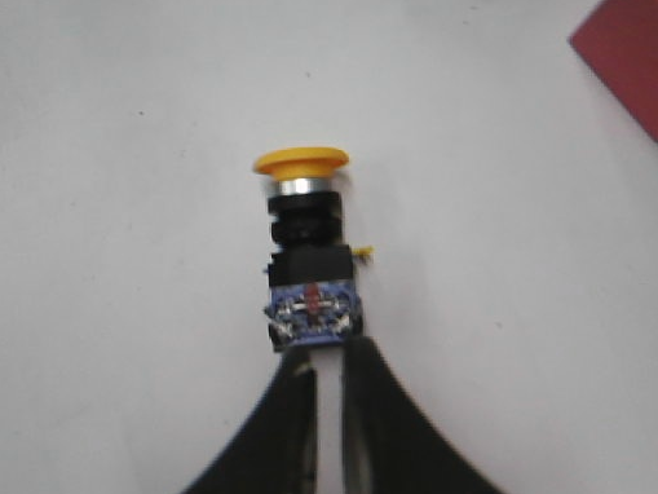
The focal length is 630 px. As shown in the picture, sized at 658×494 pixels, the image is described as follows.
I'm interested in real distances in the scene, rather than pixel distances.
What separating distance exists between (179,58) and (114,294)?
0.10 meters

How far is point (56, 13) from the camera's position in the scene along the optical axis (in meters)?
0.27

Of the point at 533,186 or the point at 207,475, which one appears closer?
the point at 207,475

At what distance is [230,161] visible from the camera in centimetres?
27.1

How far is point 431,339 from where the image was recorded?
10.46 inches

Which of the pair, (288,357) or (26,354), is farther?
(26,354)

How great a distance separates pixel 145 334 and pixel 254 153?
8.8cm

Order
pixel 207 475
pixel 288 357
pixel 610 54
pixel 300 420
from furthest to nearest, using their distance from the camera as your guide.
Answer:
1. pixel 610 54
2. pixel 288 357
3. pixel 300 420
4. pixel 207 475

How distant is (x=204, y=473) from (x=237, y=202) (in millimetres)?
201

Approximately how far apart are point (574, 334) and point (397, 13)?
15.6cm

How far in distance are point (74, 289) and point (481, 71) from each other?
19.6 centimetres

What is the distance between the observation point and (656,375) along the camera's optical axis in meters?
0.27

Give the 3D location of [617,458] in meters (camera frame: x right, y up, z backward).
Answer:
(0.115, -0.084, -0.262)

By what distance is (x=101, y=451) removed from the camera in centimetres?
25.9

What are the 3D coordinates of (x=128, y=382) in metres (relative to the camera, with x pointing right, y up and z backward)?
(-0.081, -0.055, -0.261)

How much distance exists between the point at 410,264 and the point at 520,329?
52 millimetres

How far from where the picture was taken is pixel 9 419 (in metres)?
0.26

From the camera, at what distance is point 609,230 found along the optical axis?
0.27m

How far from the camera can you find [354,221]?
0.886ft

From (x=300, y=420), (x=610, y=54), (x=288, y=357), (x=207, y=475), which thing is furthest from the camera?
(x=610, y=54)

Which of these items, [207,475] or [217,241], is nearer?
[207,475]

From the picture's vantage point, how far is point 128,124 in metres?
0.27

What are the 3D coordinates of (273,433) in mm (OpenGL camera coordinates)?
(-8, -28, -96)
